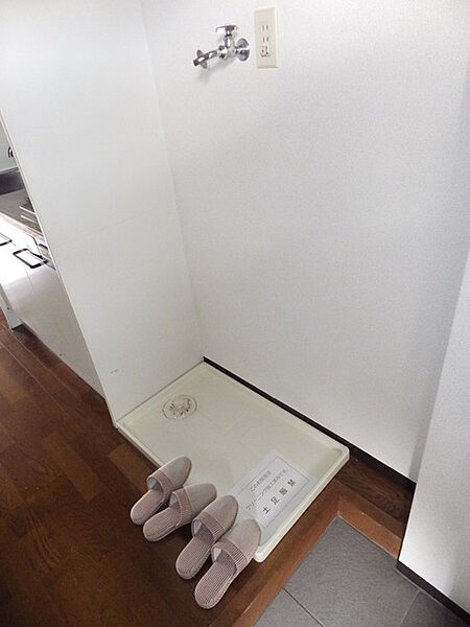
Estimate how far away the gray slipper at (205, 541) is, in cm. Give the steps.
Edge pixels: (233, 497), (177, 573)
True span across the line of sight ≈ 29.7 cm
Span in pixels = √((233 - 177)² + (573 - 497)²) = 94 px
Focal length ≈ 400 px
Depth = focal length × true span / span in pixels = 400 × 29.7 / 94 = 126.4 cm
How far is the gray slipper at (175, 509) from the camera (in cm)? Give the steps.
Edge pixels: (149, 541), (208, 483)
True span across the line of sight ≈ 27.8 cm
Span in pixels = √((208 - 149)² + (541 - 483)²) = 83 px
Depth = focal length × true span / span in pixels = 400 × 27.8 / 83 = 134.0 cm
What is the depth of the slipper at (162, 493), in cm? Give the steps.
Edge pixels: (189, 459), (130, 519)
True span across the line of sight ≈ 29.7 cm
Span in pixels = √((189 - 130)² + (519 - 459)²) = 84 px
Depth = focal length × true span / span in pixels = 400 × 29.7 / 84 = 141.4 cm
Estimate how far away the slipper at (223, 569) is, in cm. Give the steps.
Edge pixels: (256, 522), (195, 601)
True span across the line of sight ≈ 29.6 cm
Span in pixels = √((256 - 195)² + (601 - 522)²) = 100 px
Depth = focal length × true span / span in pixels = 400 × 29.6 / 100 = 118.4 cm
